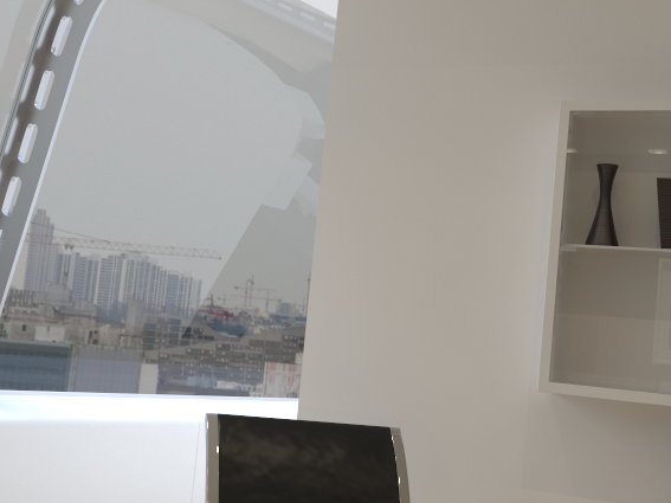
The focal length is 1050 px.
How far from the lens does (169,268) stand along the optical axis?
22.2ft

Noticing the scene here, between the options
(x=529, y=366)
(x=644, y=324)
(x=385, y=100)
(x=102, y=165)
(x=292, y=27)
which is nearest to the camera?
(x=644, y=324)

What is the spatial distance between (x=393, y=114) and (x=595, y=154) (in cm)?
79

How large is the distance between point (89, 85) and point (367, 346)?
2920 millimetres

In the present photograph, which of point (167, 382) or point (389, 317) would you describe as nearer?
point (389, 317)

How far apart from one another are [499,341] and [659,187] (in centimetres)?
73

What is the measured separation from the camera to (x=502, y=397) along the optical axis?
3486 mm

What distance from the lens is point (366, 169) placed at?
3.78 m

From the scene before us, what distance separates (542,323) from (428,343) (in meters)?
0.40

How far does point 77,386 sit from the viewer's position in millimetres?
6491

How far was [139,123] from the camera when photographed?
6.21 meters

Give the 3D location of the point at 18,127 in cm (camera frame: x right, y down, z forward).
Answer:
(-169, -66, 556)

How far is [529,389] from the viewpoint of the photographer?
136 inches

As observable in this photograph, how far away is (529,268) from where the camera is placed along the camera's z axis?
3.50 m

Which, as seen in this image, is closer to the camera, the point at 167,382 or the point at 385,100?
the point at 385,100

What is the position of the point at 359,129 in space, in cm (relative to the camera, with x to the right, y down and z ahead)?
(9, -44, 381)

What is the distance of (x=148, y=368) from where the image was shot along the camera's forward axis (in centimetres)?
691

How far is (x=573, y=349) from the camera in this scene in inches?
128

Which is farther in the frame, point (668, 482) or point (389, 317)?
point (389, 317)

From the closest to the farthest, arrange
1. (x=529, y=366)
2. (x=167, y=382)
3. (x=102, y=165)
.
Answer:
(x=529, y=366), (x=102, y=165), (x=167, y=382)

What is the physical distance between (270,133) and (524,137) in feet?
12.2

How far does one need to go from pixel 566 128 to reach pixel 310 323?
114cm

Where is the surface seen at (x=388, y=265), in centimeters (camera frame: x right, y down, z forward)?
(19, 5, 370)
